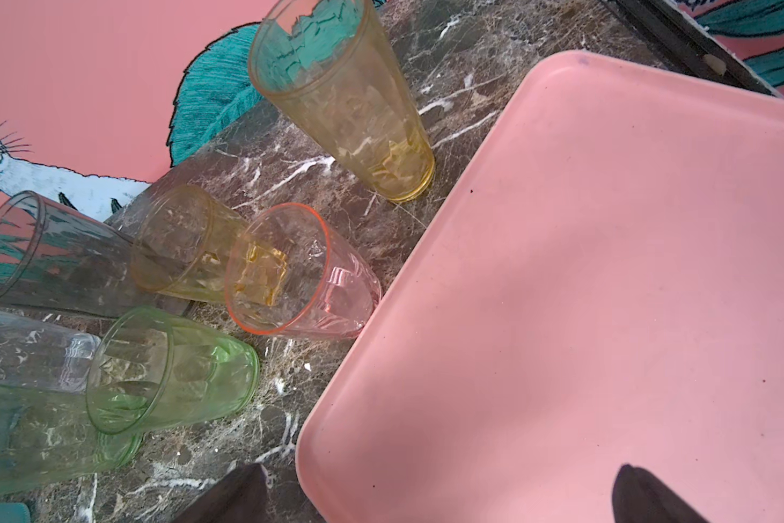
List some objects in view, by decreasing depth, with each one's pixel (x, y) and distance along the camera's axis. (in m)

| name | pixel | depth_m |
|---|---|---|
| green plastic cup | [154, 369] | 0.303 |
| clear plastic cup | [202, 216] | 0.285 |

